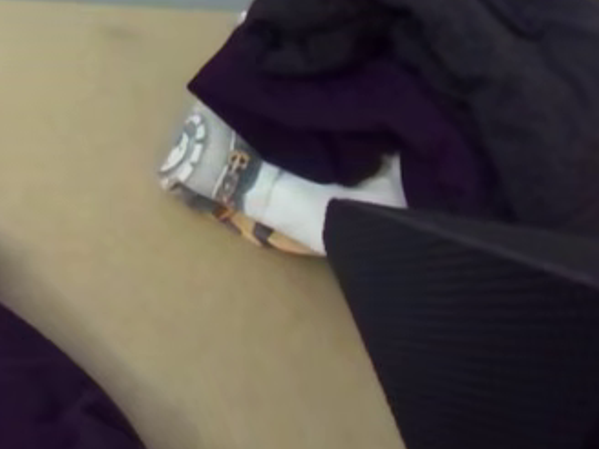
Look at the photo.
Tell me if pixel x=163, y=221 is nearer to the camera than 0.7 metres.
yes
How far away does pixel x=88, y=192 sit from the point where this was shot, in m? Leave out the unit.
0.406
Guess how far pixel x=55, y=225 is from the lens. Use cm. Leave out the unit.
38.5
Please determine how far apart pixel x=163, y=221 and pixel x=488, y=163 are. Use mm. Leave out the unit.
215
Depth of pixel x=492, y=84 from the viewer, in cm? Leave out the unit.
29.1
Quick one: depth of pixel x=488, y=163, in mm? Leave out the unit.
306
